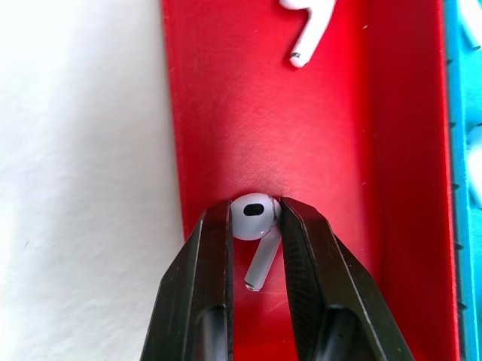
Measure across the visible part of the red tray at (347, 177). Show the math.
Real size ≈ 8.5 cm
Edges: (180, 186), (449, 173)
Size in pixels = √((449 - 180)² + (186 - 173)²) = 269 px
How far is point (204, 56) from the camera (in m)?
0.102
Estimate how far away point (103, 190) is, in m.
0.105
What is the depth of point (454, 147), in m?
0.091
